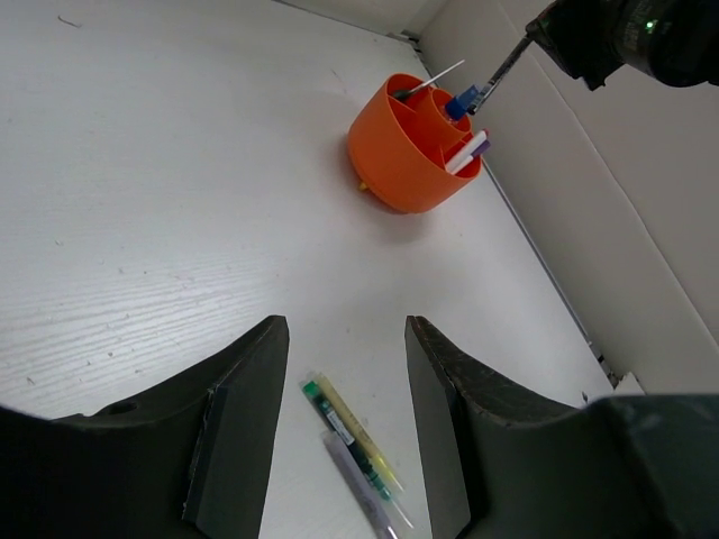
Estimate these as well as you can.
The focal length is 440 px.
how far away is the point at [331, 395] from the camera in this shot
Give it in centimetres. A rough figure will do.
Somewhere near 36 centimeters.
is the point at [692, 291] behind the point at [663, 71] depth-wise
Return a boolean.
true
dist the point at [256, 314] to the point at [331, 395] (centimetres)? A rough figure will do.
Best guess: 9 centimeters.
